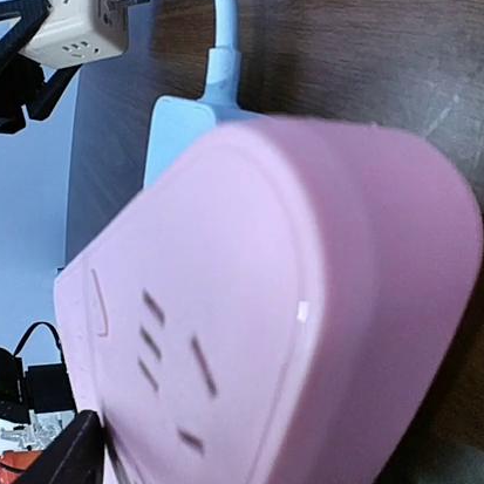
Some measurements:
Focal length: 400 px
Would turning the camera left swing it toward or away from the plug seen at (84, 31)?
Toward.
Using a heat-style depth colormap where near is light and far is dark, would the plug seen at (84, 31) or the pink block seen at (220, 259) be the lighter patch? Answer the plug seen at (84, 31) or the pink block seen at (220, 259).
The pink block.
Going straight to the pink block seen at (220, 259) from the plug seen at (84, 31), does the wrist move toward the image's left or right side?
Right.
